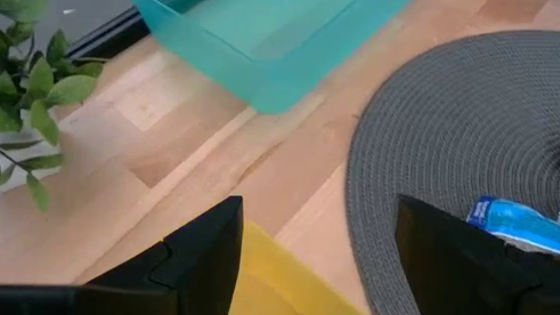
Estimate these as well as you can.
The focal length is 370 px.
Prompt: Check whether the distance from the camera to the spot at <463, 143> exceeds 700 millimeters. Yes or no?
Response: No.

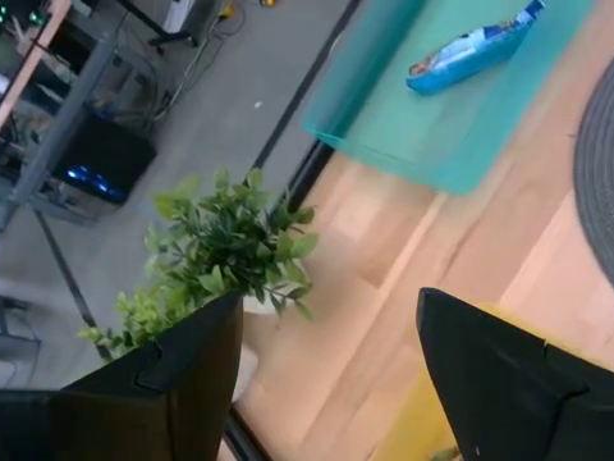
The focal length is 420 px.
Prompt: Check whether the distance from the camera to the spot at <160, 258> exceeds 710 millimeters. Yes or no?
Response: No.

